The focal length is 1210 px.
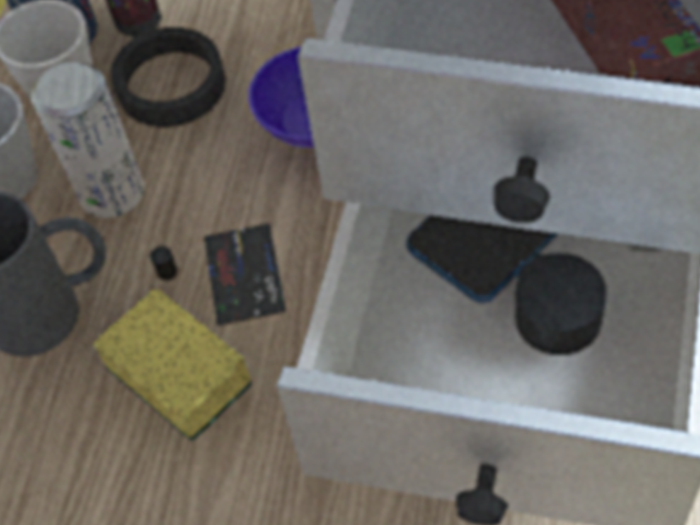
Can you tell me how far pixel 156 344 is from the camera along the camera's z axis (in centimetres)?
88.1

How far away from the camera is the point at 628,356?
721 mm

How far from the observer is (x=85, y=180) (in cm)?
94.8

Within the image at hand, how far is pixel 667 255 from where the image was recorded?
2.486ft

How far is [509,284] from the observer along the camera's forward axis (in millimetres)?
757

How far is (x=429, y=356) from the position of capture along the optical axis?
73.4cm
